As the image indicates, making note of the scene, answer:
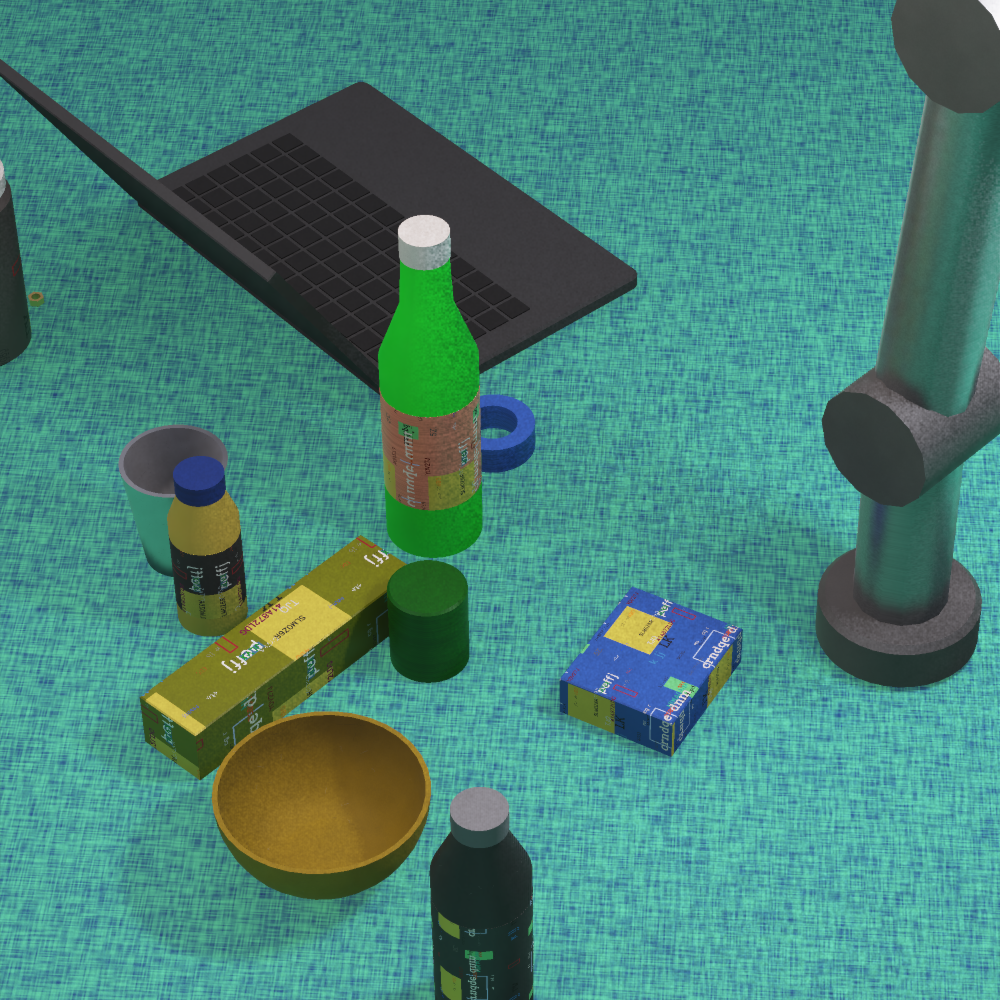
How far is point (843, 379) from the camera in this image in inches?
82.64

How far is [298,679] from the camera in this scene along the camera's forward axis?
1.87 metres

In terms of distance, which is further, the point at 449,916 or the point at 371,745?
the point at 371,745

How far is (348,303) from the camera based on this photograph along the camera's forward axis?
7.031ft

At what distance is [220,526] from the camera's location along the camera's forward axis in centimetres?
187.8

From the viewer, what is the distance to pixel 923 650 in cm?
186.9

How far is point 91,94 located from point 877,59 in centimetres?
57.8

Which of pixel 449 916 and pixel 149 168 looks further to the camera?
pixel 149 168

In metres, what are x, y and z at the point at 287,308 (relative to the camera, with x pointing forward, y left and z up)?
(2.020, 0.134, 0.121)

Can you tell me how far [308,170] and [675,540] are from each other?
0.44m

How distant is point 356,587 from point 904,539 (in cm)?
32.6

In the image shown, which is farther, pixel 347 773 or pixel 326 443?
pixel 326 443

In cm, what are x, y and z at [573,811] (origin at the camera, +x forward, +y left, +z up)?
(182.3, -4.2, -17.7)

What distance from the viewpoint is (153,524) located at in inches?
76.14

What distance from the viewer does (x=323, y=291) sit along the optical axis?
215.5 cm

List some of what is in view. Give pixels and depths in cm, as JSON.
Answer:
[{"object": "laptop", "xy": [347, 217], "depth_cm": 221.3}]

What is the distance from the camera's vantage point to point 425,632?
1.87 m

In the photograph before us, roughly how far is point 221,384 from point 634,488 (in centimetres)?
28.7
